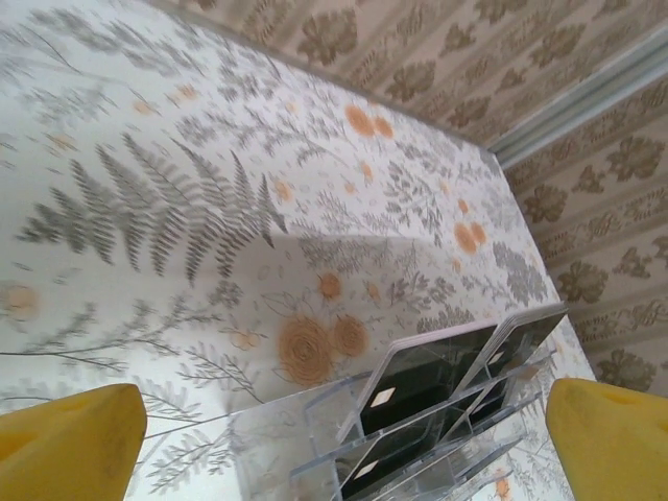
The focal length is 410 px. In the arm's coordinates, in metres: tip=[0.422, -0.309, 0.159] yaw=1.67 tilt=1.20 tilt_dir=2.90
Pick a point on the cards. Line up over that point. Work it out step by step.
Cards: pixel (422, 374)
Spot straight below the gripper: (146, 466)
Offset right in the image ~ 0.078 m
Offset up in the image ~ 0.032 m
Image right, in the arm's axes = (cos(yaw), sin(yaw)) = (cos(1.67), sin(1.67)) = (-0.099, 0.995)
Image up, in the arm's axes = (-sin(yaw), cos(yaw)) = (-0.995, -0.099)
Move = offset right * image right + offset up * image up = 0.078 * (-0.099, 0.995) + 0.032 * (-0.995, -0.099) = (-0.040, 0.074) m
Goal = tip + move = (0.422, -0.309) + (-0.040, 0.074) = (0.382, -0.235) m
Distance to move = sqrt((-0.040)**2 + 0.074**2) = 0.084 m
Already lined up (within 0.02 m)? 0.084 >= 0.02, so no
